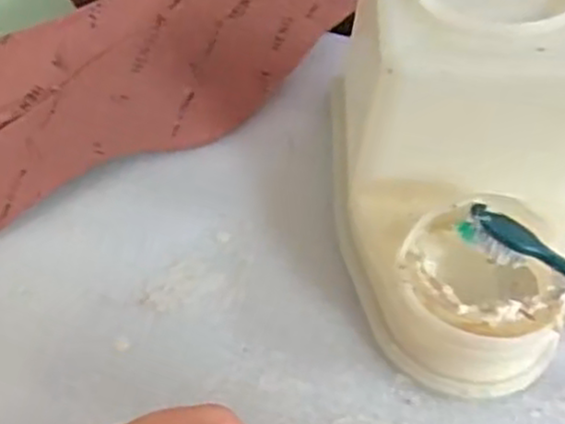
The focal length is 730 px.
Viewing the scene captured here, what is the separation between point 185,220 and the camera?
15.04 inches

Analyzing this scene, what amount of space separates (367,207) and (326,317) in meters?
0.055

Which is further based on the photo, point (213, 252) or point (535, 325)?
point (213, 252)

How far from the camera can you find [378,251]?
350 millimetres

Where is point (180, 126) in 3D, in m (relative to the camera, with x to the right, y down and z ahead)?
(-0.059, -0.049, 0.415)

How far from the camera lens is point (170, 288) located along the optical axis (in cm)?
35.6

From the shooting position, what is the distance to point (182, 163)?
0.405m

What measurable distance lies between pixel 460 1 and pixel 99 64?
0.207 meters

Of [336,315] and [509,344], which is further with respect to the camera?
[336,315]

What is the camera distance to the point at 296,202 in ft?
1.290

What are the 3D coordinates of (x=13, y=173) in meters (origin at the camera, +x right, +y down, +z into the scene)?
(-0.154, -0.022, 0.400)

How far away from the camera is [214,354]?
33.6 centimetres

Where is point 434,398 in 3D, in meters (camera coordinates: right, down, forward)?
(0.065, 0.082, 0.333)

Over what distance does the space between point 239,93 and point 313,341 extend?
16.1cm

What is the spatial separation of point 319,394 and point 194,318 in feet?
0.224

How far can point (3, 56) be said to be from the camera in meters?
0.424

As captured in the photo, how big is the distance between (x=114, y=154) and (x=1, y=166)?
0.219 feet

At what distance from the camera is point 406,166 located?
0.337m

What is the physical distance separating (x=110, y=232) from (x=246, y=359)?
10.4 cm

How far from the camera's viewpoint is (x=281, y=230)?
0.382 m
